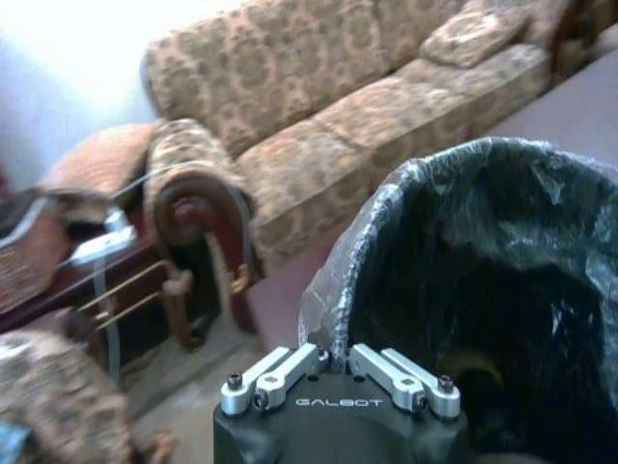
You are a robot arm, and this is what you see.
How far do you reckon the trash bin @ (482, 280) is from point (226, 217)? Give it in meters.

Approximately 1.06 metres

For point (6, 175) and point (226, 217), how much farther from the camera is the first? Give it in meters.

Approximately 0.29 metres

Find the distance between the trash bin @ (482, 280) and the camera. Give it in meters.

Approximately 0.30 metres

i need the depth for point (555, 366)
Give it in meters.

Approximately 0.28 metres

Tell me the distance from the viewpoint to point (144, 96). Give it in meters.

Approximately 1.76 metres

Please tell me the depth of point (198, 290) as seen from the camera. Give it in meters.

Approximately 1.35 metres

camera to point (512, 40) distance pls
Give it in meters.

Approximately 1.64 metres

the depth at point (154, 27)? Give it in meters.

Approximately 1.68 metres

